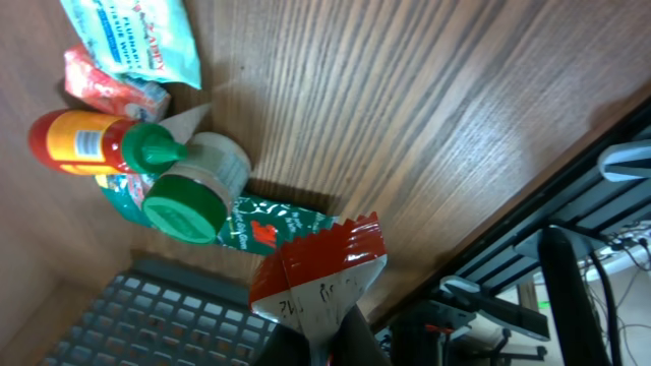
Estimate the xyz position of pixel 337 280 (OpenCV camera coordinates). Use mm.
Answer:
(4, 23, 79)

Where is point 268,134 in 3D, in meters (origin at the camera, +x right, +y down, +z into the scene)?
(-0.048, -0.042, 0.290)

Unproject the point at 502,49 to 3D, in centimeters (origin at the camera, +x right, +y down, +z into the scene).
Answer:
(10.7, -7.9, 19.4)

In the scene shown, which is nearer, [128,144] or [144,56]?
[144,56]

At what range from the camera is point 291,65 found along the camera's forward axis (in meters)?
0.235

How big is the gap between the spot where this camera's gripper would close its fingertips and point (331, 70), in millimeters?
177

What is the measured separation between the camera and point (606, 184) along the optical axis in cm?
22.9

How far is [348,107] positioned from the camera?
249mm

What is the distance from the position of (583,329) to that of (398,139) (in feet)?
0.590

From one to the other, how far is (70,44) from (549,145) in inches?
15.01

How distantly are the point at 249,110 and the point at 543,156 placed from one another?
229 millimetres

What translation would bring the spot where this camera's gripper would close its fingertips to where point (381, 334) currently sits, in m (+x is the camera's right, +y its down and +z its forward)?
(0.091, 0.198, 0.406)

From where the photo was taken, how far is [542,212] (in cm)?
25.8

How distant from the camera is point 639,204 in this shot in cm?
23.8

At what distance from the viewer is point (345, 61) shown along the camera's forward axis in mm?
223

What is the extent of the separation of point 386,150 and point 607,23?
0.496 ft

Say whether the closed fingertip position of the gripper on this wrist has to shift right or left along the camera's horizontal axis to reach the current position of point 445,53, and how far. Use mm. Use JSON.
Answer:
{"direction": "right", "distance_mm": 76}

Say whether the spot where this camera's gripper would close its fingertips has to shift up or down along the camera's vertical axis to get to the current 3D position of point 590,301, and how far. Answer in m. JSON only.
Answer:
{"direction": "down", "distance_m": 0.050}

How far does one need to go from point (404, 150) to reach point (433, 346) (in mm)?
280

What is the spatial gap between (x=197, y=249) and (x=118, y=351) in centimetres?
47.2

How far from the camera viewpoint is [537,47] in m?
0.188

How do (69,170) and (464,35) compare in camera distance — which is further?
(69,170)

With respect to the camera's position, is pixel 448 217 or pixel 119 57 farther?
pixel 448 217

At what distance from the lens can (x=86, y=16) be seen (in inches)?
8.07

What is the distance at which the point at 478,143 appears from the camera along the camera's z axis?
24.5 centimetres

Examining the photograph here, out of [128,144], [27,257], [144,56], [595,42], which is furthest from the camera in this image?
[27,257]

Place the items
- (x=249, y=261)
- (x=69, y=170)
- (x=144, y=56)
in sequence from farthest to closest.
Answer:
1. (x=249, y=261)
2. (x=69, y=170)
3. (x=144, y=56)
